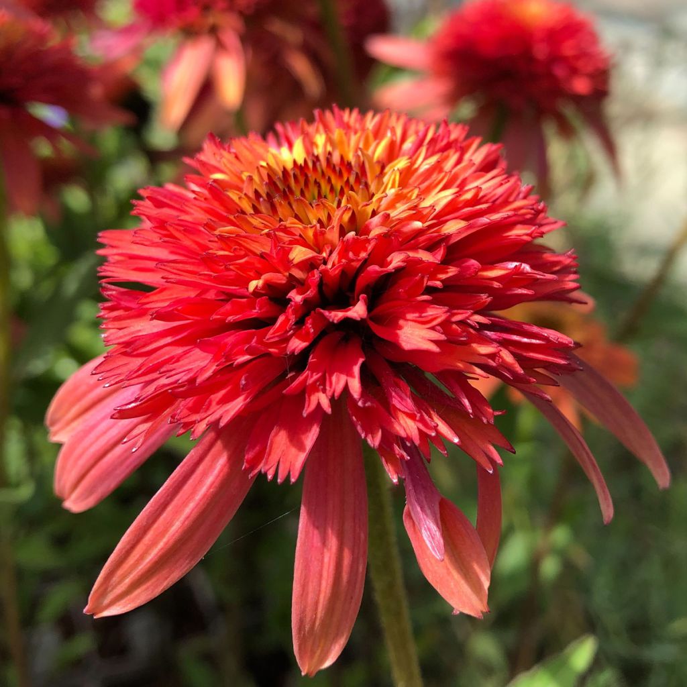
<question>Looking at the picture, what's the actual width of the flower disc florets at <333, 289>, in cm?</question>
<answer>5.9 cm</answer>
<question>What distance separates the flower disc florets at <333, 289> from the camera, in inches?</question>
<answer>5.6 in</answer>
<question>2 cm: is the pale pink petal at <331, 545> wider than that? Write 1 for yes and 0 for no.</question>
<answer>0</answer>
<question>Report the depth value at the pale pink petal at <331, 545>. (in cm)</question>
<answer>13.3 cm</answer>
